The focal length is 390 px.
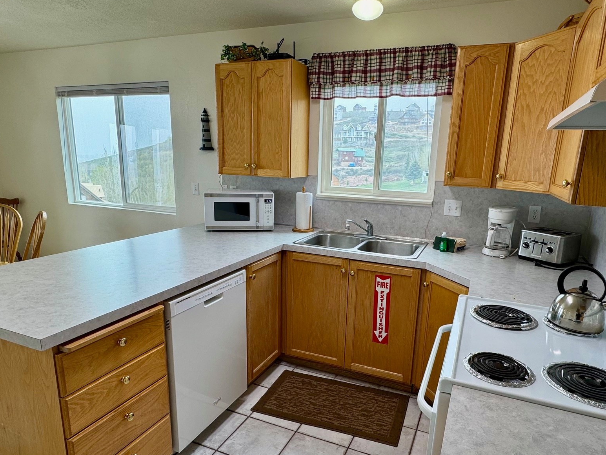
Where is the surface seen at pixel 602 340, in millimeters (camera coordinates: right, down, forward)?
(993, 375, 1224)

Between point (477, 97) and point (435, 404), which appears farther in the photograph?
point (477, 97)

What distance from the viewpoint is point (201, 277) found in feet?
5.97

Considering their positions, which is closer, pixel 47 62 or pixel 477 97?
pixel 477 97

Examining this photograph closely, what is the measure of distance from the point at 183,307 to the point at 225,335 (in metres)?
0.40

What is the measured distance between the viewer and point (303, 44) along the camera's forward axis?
116 inches

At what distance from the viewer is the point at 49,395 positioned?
128cm

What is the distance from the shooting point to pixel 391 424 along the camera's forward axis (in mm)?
2068

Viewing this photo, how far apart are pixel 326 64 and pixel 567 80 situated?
5.04ft

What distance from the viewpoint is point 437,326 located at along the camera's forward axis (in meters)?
2.14

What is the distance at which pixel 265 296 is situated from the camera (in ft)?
7.99

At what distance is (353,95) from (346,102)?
0.10m

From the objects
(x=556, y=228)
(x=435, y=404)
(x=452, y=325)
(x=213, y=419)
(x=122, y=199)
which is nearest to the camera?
(x=435, y=404)

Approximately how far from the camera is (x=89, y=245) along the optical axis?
4.29 metres

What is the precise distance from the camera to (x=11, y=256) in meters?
3.36

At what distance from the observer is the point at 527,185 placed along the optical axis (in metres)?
2.06

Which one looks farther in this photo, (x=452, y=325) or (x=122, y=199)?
(x=122, y=199)

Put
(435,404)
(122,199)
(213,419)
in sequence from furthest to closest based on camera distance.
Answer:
(122,199), (213,419), (435,404)

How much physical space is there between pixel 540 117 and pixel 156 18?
266cm

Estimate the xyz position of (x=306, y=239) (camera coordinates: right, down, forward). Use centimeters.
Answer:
(3, 9, 272)

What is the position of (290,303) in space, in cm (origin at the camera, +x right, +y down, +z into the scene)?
(-8, 52, 260)

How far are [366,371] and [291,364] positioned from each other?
57 centimetres

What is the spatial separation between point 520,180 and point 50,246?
465 centimetres
